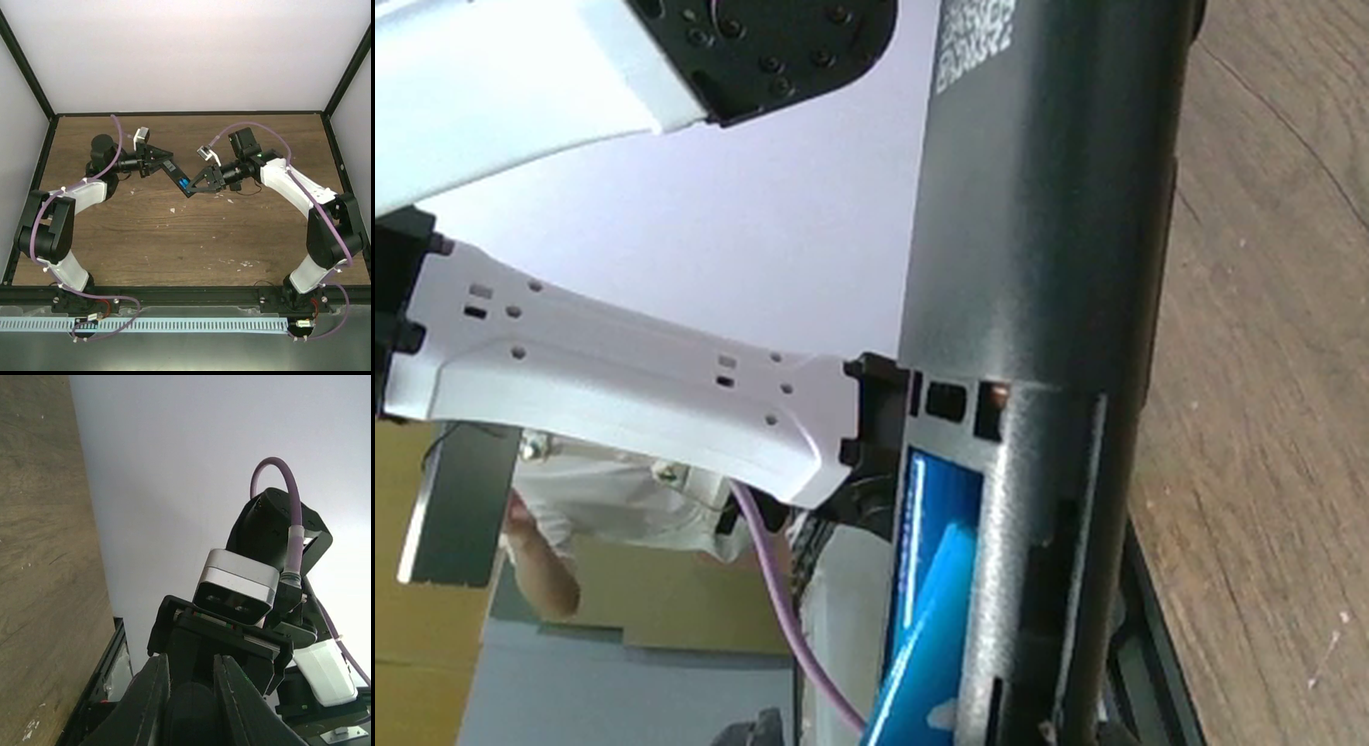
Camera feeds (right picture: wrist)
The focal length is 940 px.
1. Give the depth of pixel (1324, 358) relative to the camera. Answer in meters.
0.365 meters
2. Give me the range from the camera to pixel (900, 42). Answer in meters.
0.668 meters
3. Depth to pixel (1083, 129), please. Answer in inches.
2.8 inches
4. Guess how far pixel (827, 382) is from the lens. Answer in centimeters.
46.3 centimeters
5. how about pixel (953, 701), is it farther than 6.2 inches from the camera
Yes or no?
no
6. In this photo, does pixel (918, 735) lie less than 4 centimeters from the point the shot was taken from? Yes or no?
no
